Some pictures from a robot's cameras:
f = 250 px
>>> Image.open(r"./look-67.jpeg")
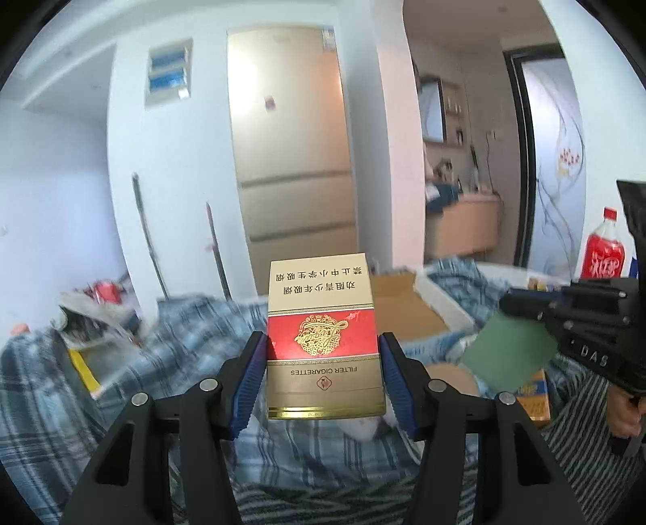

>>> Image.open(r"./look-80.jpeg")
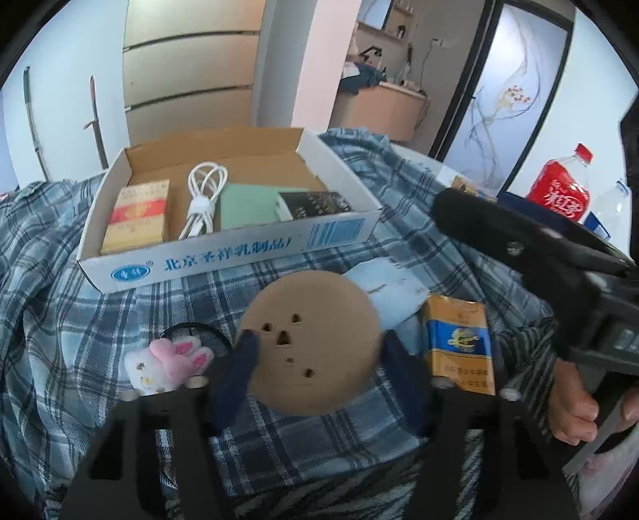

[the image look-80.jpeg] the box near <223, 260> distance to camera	0.166m
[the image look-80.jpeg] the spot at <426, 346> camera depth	0.153m
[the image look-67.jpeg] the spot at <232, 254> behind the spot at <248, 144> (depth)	0.643m
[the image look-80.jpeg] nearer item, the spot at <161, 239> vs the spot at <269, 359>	the spot at <269, 359>
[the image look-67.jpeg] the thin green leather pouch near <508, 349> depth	0.159m
